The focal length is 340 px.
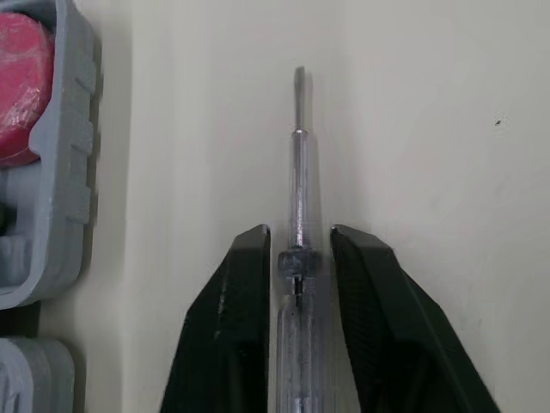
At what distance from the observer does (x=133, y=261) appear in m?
0.11

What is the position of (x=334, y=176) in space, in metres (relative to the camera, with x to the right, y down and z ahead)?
(0.018, -0.010, 0.105)

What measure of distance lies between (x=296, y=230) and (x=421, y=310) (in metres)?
0.05

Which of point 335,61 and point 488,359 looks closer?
point 488,359

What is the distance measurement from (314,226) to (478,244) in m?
0.05

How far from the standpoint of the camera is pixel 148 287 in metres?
0.11

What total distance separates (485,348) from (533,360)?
0.01 metres

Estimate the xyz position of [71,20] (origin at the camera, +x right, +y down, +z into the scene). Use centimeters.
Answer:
(-7.6, -7.0, 12.4)

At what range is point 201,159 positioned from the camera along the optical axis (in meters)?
0.12

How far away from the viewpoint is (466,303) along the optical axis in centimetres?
9.0

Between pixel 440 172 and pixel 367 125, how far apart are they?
0.03 metres

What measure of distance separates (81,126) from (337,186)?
9.3 centimetres

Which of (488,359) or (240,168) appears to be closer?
(488,359)

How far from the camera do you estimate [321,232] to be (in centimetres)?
10.2

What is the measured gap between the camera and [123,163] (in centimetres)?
12.0

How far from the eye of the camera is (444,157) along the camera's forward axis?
0.325 ft

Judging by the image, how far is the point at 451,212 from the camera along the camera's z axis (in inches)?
3.77

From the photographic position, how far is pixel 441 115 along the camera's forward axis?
0.333ft

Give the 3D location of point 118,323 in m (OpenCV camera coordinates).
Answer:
(-0.051, 0.037, 0.109)
